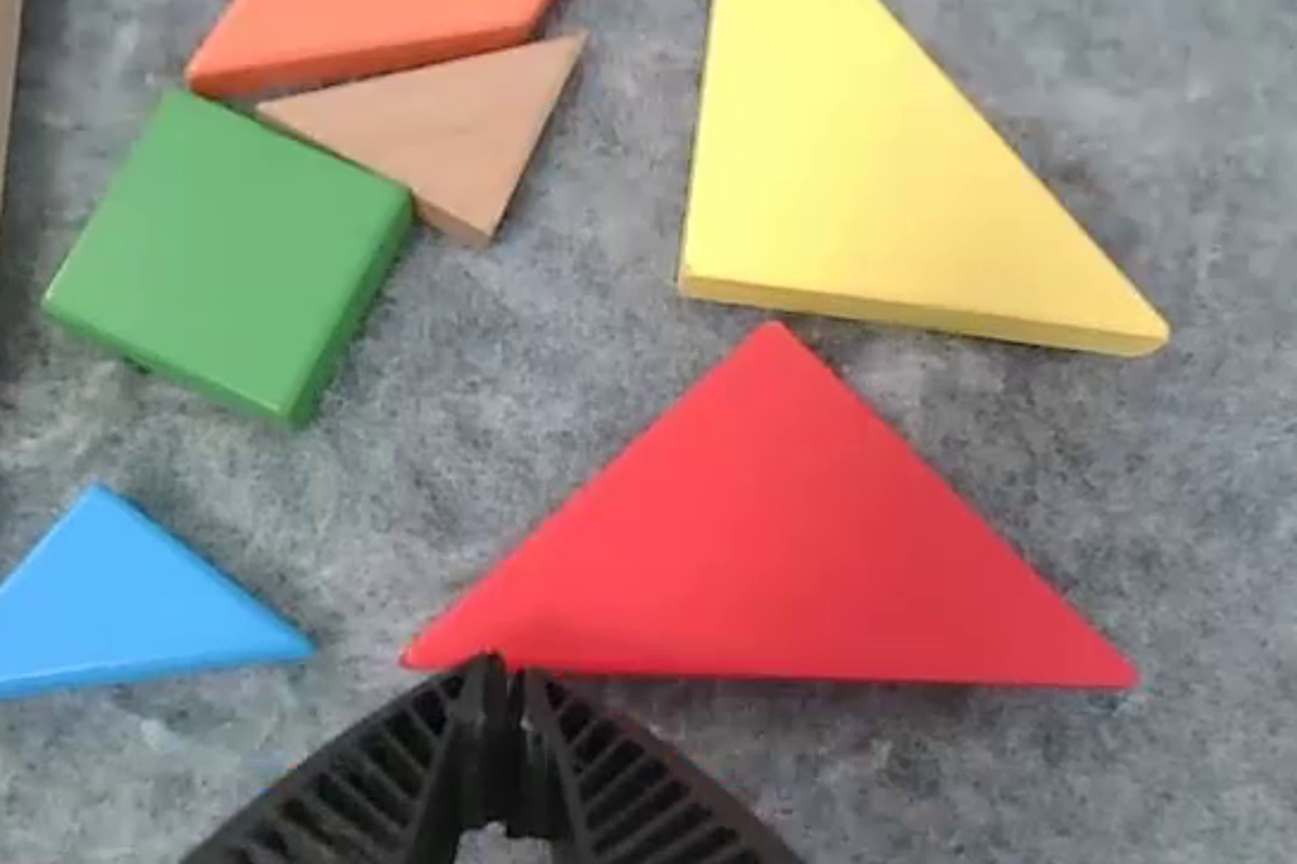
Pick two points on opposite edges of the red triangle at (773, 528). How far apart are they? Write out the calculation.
Real size ≈ 4.7 cm
Edge pixels: (770, 678), (779, 324)
Size in pixels = √((779 − 770)² + (678 − 324)²) = 354 px
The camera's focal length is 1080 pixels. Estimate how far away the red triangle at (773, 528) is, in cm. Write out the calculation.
Distance = focal length × real size ÷ size in pixels = 1080 × 4.7 ÷ 354 = 14.3 cm
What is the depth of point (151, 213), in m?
0.138
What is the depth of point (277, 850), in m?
0.096
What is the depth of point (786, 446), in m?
0.140
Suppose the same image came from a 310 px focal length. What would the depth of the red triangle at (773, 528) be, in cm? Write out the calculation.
Distance = focal length × real size ÷ size in pixels = 310 × 4.7 ÷ 354 = 4.1 cm
